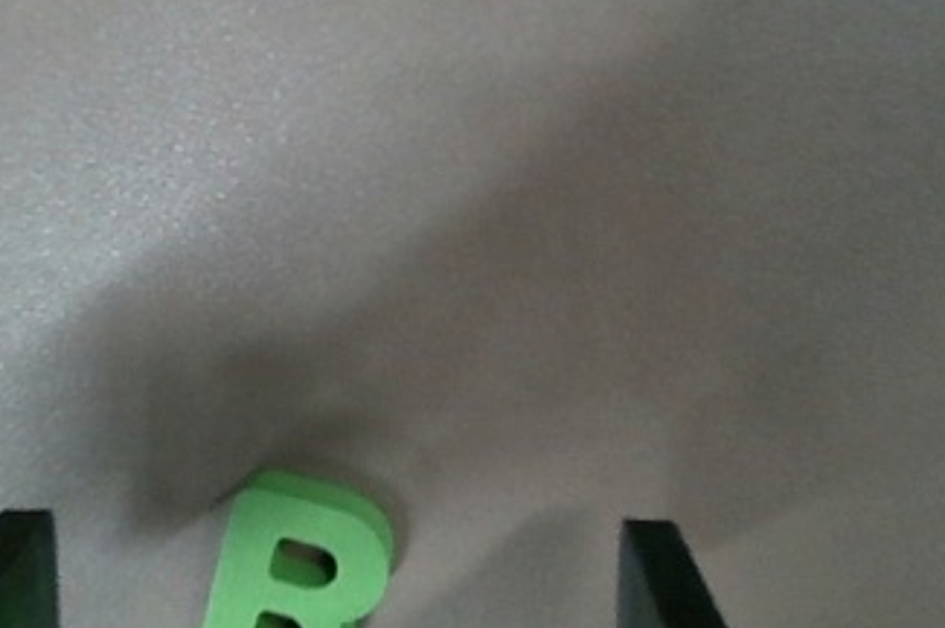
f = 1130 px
1. How far is the green letter at <295, 582> displaced sideways from the gripper fingers? (Unit: cm) Positive means left.
0.6
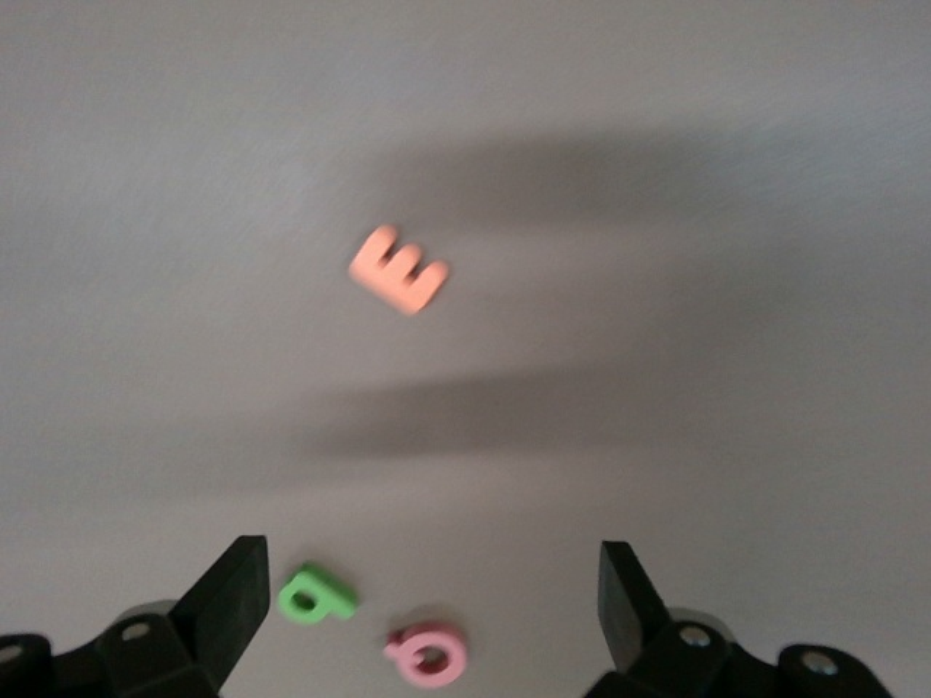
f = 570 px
2. How far is the green letter at <314, 596> displaced sideways from the gripper fingers? (Unit: cm) Use signs: + is left.
6.2
